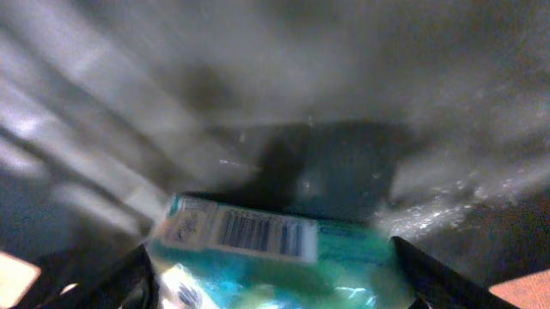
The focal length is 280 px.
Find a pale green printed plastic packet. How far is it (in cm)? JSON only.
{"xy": [241, 257], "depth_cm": 7.8}
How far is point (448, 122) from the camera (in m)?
0.077
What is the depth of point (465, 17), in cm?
6.1
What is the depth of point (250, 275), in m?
0.076
